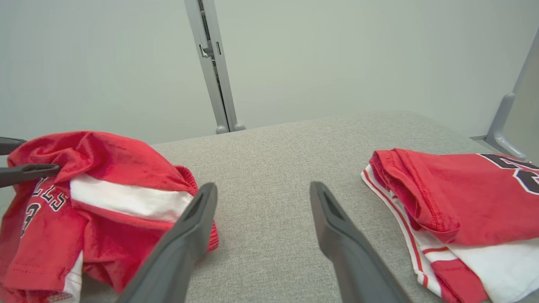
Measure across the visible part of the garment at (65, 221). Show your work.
Physical size ≈ 18.3 cm
Edge pixels: (4, 302), (130, 138)
Size in the image = √((130 − 4)² + (302 − 138)²) = 207 px
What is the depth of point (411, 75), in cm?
74.2
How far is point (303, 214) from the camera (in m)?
0.270
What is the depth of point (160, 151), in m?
0.465
